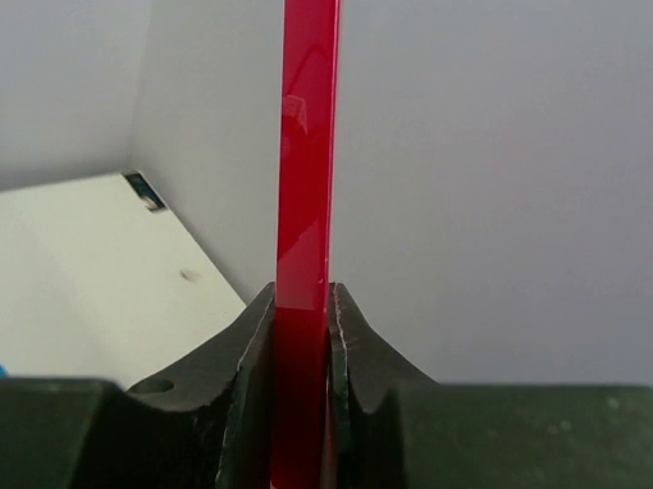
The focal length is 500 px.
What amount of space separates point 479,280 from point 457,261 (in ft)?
0.103

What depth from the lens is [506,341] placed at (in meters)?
0.533

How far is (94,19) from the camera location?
70.9cm

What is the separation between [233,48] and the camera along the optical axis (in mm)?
702

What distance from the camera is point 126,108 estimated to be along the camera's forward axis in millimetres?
846

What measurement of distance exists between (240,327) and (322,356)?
0.019 meters

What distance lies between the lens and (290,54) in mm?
102

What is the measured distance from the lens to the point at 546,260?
1.582ft

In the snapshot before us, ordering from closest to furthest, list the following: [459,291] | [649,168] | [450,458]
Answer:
[450,458] < [649,168] < [459,291]

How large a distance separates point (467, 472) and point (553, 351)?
1.720ft

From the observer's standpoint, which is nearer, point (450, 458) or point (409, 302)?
point (450, 458)

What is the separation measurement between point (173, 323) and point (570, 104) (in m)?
0.590

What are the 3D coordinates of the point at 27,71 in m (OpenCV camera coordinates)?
(-0.422, -0.245, 0.699)

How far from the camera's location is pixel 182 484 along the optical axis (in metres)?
0.055

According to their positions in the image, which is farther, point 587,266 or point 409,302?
point 409,302

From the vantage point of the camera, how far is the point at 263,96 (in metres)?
0.691

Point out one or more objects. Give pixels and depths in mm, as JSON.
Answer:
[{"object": "folder", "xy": [305, 155], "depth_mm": 104}]

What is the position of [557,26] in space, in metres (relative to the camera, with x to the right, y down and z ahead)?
(0.199, -0.188, 0.425)
